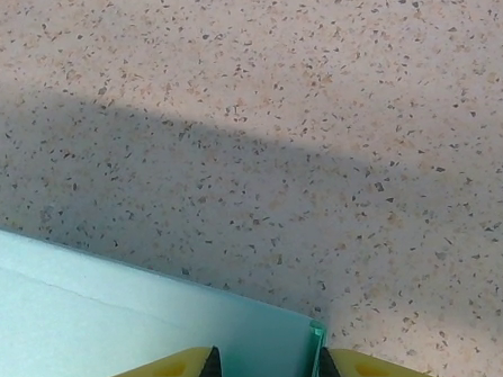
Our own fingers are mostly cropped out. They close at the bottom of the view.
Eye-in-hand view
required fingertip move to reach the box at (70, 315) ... Left 4.7 centimeters, up 0.3 centimeters and forward 1.4 centimeters.
